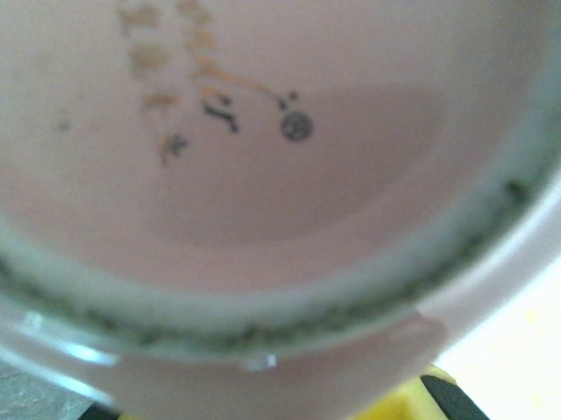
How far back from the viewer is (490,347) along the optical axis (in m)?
0.630

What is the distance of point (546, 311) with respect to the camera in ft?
2.070

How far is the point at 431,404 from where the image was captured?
0.055m

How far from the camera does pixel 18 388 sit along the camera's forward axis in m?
0.373

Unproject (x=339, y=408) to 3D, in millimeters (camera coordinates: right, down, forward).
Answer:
(11, 34, 59)

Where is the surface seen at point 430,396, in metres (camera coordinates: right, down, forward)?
(0.026, 0.031, 0.057)

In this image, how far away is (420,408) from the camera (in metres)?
0.054

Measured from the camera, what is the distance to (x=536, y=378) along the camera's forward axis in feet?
1.936

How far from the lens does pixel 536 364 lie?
1.964 feet

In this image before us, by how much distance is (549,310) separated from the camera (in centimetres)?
63.1

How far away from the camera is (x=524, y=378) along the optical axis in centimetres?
59.4
